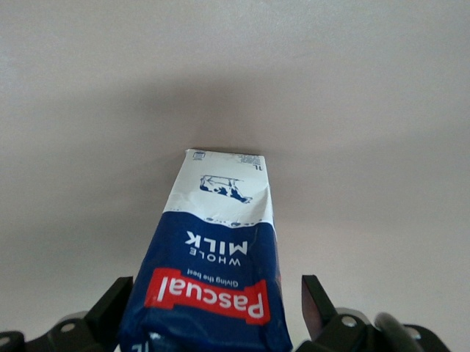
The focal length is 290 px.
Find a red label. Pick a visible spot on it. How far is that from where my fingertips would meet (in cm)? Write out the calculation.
Where the fingertips would meet: at (218, 280), depth ≈ 16.4 cm
Red label: at (170, 289), depth ≈ 12.1 cm
Forward = object depth - fingertip depth = 12.1 - 16.4 = -4.3 cm
Right of the fingertips ≈ -1.7 cm
Down from the fingertips ≈ -1.2 cm
Distance = √(forward² + right² + down²) = √((-4.3)² + (-1.7)² + (-1.2)²) = 4.8 cm
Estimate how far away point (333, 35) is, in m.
0.23
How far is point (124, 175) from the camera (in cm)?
28.3
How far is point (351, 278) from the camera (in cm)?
33.9
